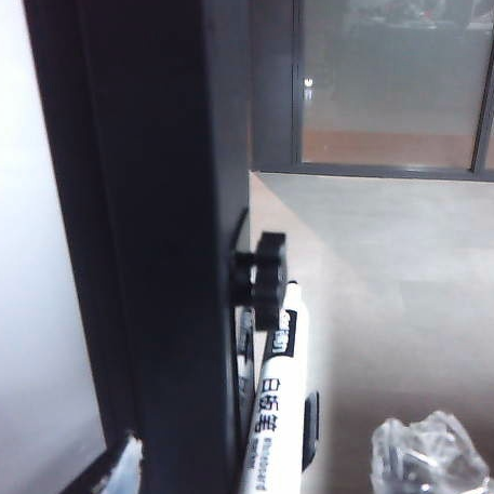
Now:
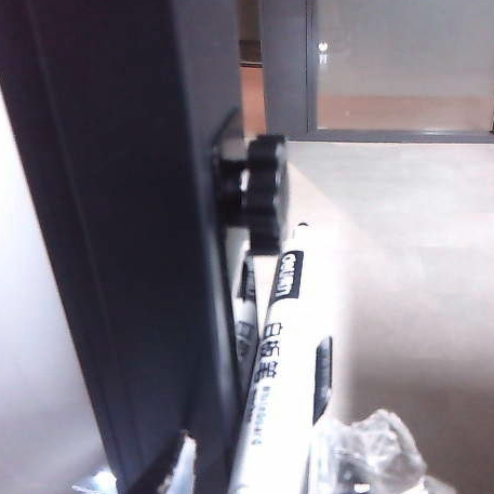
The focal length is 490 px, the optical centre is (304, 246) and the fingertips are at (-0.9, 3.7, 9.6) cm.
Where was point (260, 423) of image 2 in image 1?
[263, 470]
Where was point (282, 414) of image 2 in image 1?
[281, 463]
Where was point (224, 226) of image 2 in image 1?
[235, 304]
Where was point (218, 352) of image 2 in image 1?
[226, 407]
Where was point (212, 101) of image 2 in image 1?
[231, 202]
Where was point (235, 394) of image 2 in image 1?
[236, 440]
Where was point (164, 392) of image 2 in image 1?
[181, 442]
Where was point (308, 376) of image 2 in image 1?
[298, 428]
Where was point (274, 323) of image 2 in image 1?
[271, 379]
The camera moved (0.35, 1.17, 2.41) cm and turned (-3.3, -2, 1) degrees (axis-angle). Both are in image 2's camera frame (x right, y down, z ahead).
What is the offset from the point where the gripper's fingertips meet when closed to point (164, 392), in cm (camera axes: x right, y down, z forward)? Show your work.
Match in image 1: (181, 442)
Lens distortion: small
Without the rotation = (181, 442) rotated by (3.3, 2, -1) degrees = (204, 410)
Shift in x = 204 − 164 = 40 px
Pixels from centre = 204 − 304 = -100 px
Depth = (focal length × move right − pixels from centre × move ahead) ÷ shift = (490 × 0.35 − (-100) × 2.41) ÷ 40 = (171.5 − (-241)) ÷ 40 = 412.5 ÷ 40 = 10.3 cm
Right of the camera = (x − centre x) × depth ÷ focal length = (164 − 304) × 10.3 ÷ 490 = -2.9 cm
Down from the camera = (y − centre y) × depth ÷ focal length = (392 − 246) × 10.3 ÷ 490 = 3.1 cm
From the fingertips = (right, down, depth) − fingertips = (-2.9, 3.1, 10.3) − (-0.9, 3.7, 9.6) = (-2.0, -0.6, 0.7) cm
Would the fingertips close on that exact spot? maybe
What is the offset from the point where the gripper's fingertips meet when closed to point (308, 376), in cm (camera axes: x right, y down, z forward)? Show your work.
Match in image 1: (298, 428)
Lens distortion: small, but the parallax is too slight for a reliable depth
Estimated depth ≈ 11.6 cm
Right of the camera = (x − centre x) × depth ÷ focal length = (308 − 304) × 11.6 ÷ 490 = 0.1 cm
Down from the camera = (y − centre y) × depth ÷ focal length = (376 − 246) × 11.6 ÷ 490 = 3.1 cm
From the fingertips = (right, down, depth) − fingertips = (0.1, 3.1, 11.6) − (-0.9, 3.7, 9.6) = (1.0, -0.6, 2.0) cm
Would the fingertips close on that exact spot? no
